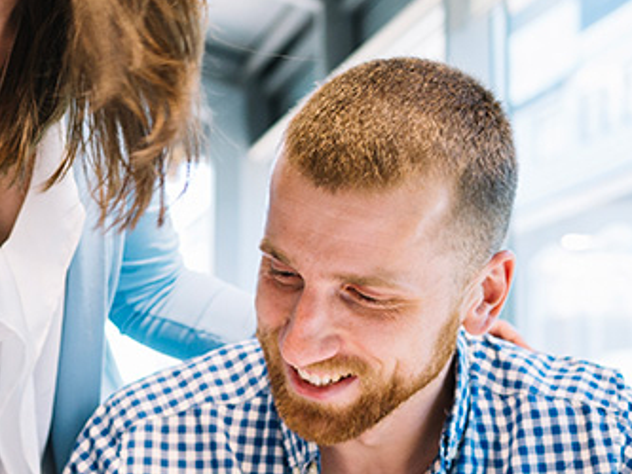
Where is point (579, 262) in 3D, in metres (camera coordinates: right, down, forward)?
(0.74, 0.07, 4.07)

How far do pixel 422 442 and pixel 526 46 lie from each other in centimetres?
330

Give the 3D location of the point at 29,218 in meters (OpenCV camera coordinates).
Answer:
(-0.25, -0.02, 1.21)

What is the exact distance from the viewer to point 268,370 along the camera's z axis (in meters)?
1.30

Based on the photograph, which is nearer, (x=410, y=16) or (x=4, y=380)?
(x=4, y=380)

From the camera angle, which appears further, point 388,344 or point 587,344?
point 587,344

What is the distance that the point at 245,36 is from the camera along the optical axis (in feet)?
23.4

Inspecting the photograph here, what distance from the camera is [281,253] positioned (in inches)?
48.7

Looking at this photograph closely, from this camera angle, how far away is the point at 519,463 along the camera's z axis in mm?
1301

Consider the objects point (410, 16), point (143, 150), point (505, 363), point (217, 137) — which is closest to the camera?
point (143, 150)

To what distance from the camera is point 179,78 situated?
0.92 meters

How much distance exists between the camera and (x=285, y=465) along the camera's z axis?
131 centimetres

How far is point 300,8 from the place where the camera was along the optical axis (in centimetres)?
630

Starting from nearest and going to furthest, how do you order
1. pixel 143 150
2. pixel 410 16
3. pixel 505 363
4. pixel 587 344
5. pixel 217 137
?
1. pixel 143 150
2. pixel 217 137
3. pixel 505 363
4. pixel 587 344
5. pixel 410 16

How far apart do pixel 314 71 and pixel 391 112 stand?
473 centimetres

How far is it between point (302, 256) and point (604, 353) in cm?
283

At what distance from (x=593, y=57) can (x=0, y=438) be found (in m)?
3.02

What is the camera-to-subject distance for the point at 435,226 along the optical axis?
127 centimetres

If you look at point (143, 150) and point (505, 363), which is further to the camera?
point (505, 363)

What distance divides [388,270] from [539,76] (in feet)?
10.7

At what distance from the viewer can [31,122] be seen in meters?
1.17

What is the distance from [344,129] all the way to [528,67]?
3.32 m

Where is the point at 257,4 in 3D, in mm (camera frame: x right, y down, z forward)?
(-282, -1095, 6637)
